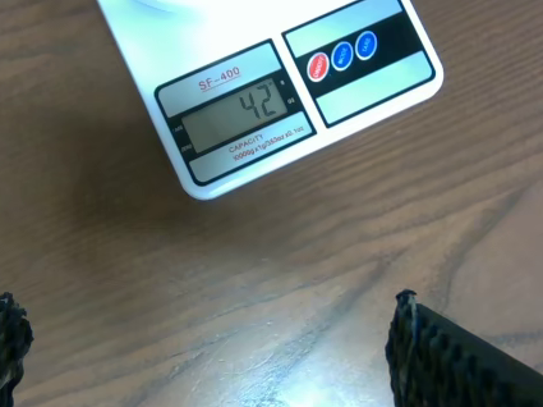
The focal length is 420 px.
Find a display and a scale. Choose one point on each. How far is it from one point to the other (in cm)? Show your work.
Display: pixel (252, 106), depth: about 21.2 cm
Scale: pixel (275, 45), depth: about 21.6 cm
Difference across the image: about 3.5 cm
Depth difference = 21.6 - 21.2 = 0.4 cm
Straight-line distance = sqrt(difference across the image^2 + depth difference^2) = sqrt(3.5^2 + 0.4^2) = 3.5 cm
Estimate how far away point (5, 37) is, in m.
0.239
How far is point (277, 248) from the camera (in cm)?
21.6
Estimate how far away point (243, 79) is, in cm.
21.3
